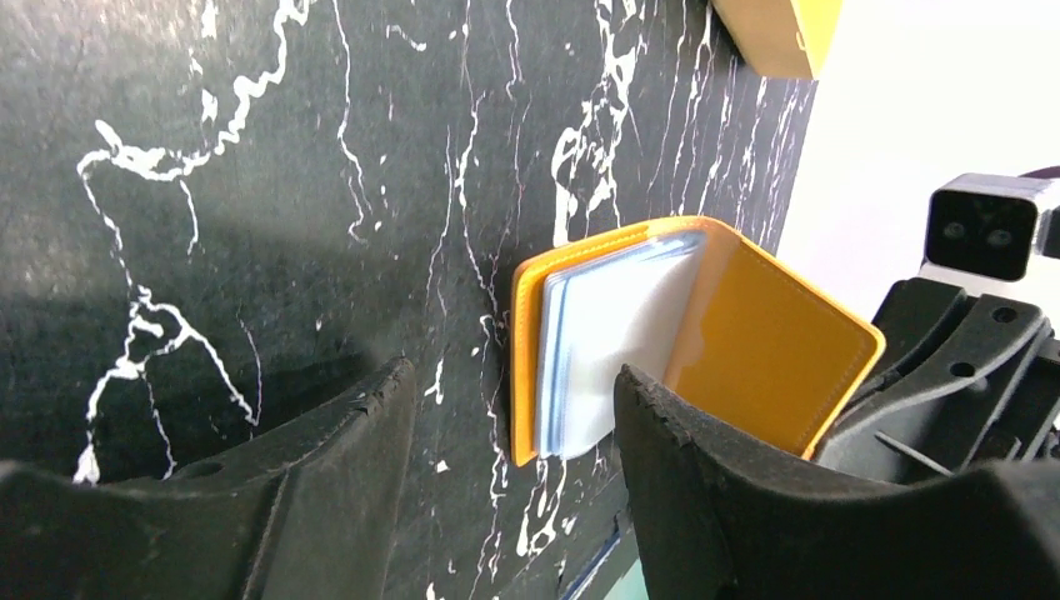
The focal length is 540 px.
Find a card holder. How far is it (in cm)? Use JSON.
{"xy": [766, 355], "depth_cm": 18.6}
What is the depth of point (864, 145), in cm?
61.0
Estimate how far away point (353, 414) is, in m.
0.10
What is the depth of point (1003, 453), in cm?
21.3
